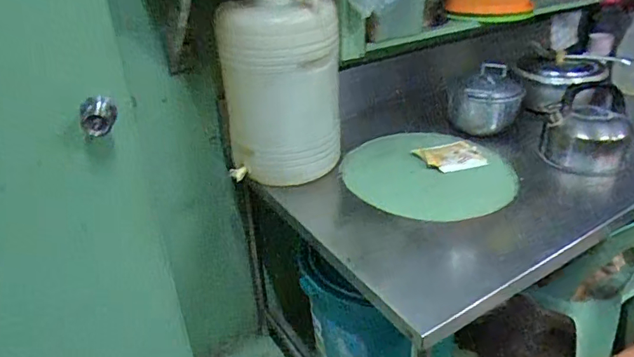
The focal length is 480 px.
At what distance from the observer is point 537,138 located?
116.1 centimetres

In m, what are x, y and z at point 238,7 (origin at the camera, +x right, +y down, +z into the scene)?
(-0.138, -0.301, 0.841)

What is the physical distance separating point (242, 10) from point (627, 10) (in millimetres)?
1552

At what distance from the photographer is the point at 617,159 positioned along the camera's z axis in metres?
1.099

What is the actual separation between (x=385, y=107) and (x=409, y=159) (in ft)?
0.855

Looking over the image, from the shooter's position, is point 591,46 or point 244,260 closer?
point 244,260

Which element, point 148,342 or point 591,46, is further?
point 591,46

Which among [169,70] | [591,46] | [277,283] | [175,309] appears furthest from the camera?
[591,46]

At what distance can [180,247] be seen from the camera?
1.278 m

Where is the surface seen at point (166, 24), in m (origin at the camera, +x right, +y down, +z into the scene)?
(-0.262, -0.268, 0.833)

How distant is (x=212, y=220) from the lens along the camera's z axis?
1304 millimetres

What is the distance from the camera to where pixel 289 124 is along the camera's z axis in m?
1.153

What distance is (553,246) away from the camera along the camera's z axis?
1.266 meters

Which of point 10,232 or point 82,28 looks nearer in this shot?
point 82,28

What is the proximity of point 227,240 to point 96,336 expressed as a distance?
41.6cm

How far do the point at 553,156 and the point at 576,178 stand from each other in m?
0.110

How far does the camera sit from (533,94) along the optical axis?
126.0 cm

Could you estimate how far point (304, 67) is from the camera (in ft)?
3.259

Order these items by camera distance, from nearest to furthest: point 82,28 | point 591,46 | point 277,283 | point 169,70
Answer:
point 82,28 → point 169,70 → point 277,283 → point 591,46

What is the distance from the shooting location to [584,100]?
1176 millimetres

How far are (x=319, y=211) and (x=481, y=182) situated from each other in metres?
0.541

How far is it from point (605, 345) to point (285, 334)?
2.871ft

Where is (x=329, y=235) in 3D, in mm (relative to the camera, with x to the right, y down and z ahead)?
(29, 132, 1102)
